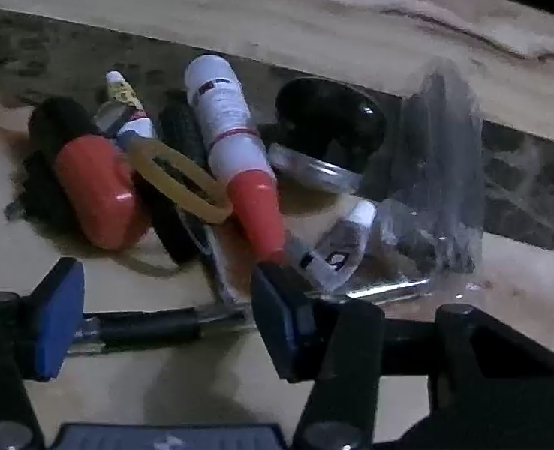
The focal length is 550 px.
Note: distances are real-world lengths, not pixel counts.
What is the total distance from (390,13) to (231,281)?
31.2 centimetres

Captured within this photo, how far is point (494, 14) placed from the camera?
1.527ft

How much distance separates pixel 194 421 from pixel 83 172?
0.304 ft

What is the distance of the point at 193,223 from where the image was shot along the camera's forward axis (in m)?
0.19

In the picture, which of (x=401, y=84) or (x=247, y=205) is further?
(x=401, y=84)

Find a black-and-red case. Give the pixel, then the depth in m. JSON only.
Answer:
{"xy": [87, 192], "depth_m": 0.182}

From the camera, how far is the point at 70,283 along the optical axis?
0.11 m

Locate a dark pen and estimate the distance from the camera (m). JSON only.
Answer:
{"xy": [147, 331], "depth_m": 0.163}

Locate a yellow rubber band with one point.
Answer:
(181, 181)

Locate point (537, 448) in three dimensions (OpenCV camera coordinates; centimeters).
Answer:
(3.2, 2.7, 5.8)

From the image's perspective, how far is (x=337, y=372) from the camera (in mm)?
78

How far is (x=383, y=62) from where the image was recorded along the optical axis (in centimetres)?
34.8

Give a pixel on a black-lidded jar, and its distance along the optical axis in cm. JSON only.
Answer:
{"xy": [327, 117], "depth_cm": 21.1}

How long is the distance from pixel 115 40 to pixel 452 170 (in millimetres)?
220

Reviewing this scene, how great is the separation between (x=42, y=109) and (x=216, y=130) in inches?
2.87

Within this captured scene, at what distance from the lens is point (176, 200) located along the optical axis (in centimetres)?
18.0

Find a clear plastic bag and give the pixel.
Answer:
(440, 177)

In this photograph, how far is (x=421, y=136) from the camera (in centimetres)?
23.5

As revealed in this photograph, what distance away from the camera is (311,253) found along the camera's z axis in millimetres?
195

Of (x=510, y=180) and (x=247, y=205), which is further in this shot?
(x=510, y=180)

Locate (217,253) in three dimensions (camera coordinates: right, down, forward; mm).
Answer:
(-21, 10, 198)
